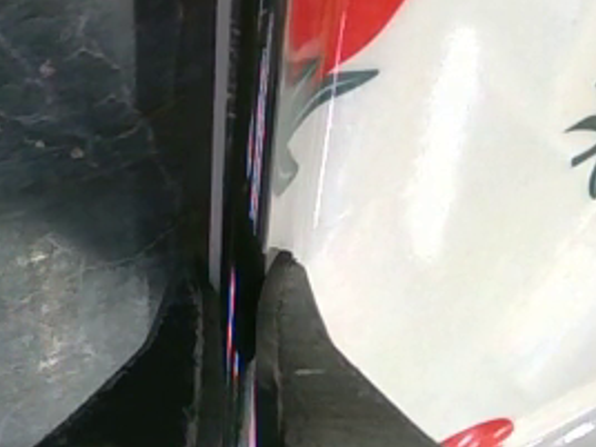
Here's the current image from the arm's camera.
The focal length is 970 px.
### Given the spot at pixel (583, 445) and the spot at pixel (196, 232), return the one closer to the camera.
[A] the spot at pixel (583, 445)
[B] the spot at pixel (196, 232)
[B] the spot at pixel (196, 232)

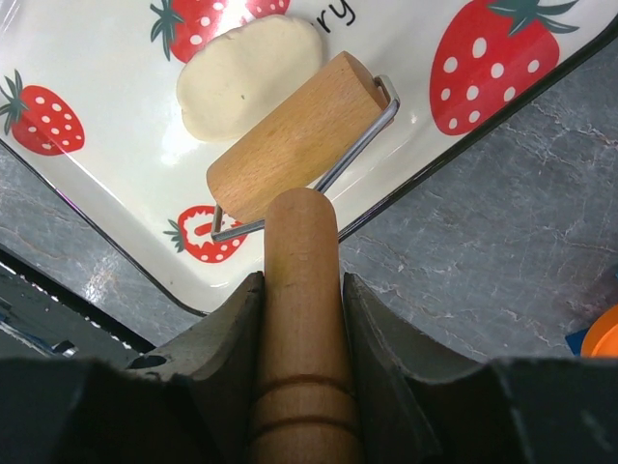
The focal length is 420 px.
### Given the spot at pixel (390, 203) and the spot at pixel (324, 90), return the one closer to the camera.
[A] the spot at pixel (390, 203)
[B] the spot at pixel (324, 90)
[B] the spot at pixel (324, 90)

